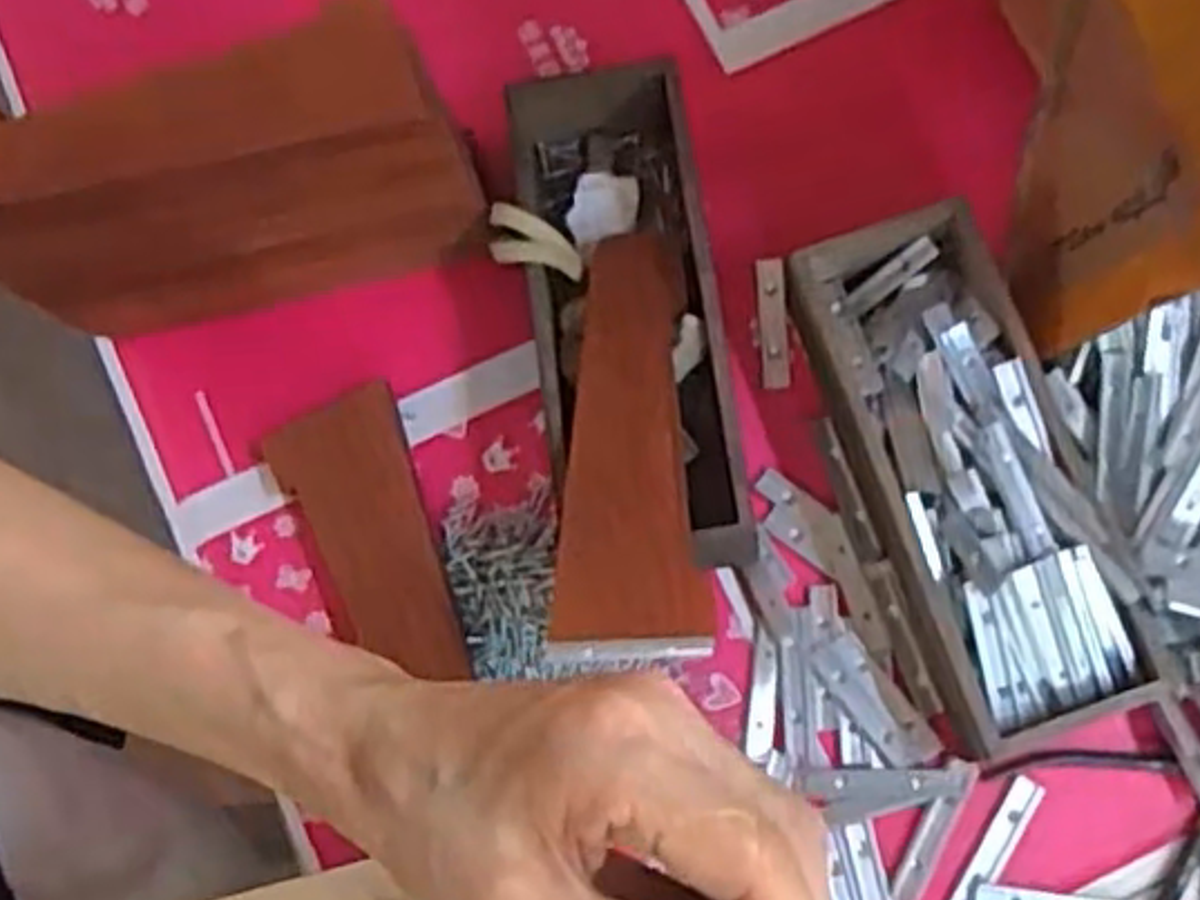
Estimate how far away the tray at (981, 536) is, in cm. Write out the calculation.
Endpoints: (872, 223), (1072, 727)
True size ≈ 28.6 cm
Apparent size = √((1072 - 872)² + (727 - 223)²) = 542 px
Focal length ≈ 1250 px
Distance = focal length × true size / apparent size = 1250 × 28.6 / 542 = 66.0 cm
